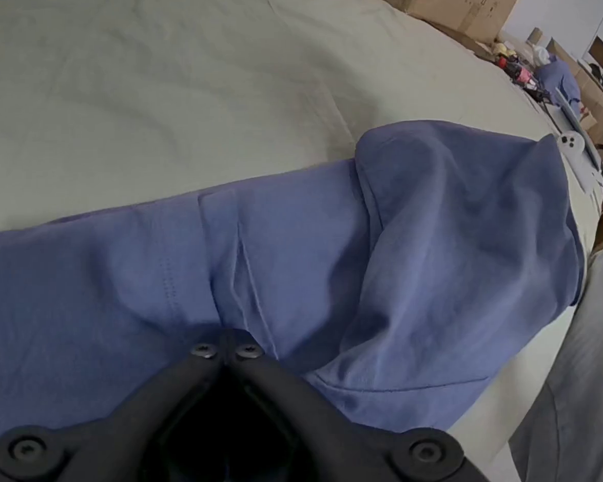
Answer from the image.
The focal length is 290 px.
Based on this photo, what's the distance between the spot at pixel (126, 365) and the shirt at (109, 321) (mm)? Best guess: 20 mm.
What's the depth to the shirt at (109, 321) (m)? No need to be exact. Looks like 0.10 m.
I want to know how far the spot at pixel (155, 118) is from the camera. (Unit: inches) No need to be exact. Looks like 6 in.
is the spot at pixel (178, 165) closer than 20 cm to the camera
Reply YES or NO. YES
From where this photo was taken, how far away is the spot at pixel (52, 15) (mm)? Estimated at 182 mm.
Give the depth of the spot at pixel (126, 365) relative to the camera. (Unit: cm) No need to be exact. 10 cm.
